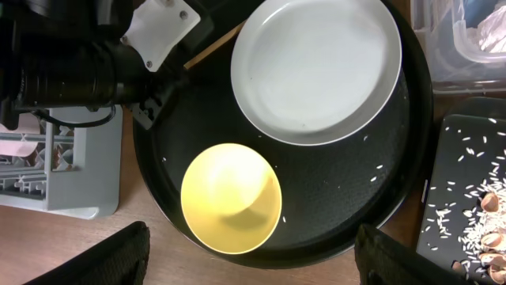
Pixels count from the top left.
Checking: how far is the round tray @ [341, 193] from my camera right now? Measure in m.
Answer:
0.288 m
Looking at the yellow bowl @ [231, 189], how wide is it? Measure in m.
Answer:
0.118 m
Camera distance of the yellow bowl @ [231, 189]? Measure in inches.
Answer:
12.6 in
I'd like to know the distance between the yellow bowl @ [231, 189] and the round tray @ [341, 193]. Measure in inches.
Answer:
5.2 in
